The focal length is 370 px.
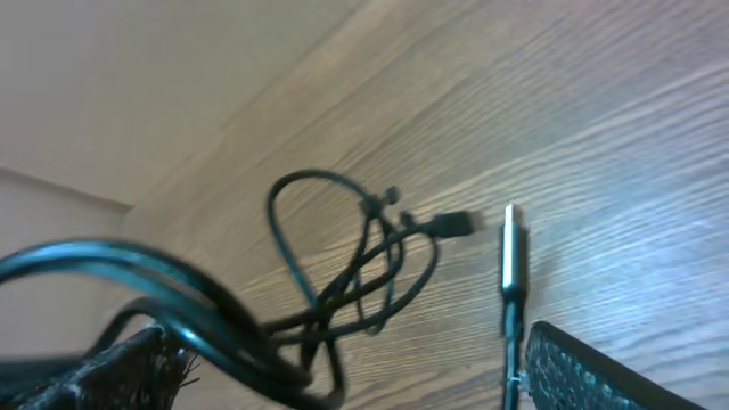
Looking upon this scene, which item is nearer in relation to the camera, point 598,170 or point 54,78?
point 598,170

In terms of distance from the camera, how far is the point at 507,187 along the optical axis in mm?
336

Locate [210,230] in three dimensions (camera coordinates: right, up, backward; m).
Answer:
(-0.276, -0.051, -0.675)

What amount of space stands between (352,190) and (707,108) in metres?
0.333

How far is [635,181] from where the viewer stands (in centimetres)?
27.4

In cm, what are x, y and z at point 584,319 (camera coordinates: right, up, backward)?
(16.3, -8.5, -26.7)

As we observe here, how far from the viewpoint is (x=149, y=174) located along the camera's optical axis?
89.9cm

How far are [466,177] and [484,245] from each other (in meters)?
0.073

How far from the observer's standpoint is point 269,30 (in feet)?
1.992

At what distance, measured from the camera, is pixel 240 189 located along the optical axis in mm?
650

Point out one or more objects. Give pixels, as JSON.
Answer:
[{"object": "silver-tipped plug", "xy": [512, 244]}]

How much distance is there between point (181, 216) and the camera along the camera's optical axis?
778 millimetres

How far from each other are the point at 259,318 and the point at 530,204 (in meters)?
0.377

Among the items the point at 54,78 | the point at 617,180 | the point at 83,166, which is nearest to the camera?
the point at 617,180

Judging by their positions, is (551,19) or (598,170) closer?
(598,170)

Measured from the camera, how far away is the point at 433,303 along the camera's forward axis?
13.69 inches

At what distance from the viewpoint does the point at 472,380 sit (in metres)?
0.304

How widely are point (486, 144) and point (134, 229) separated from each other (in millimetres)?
921
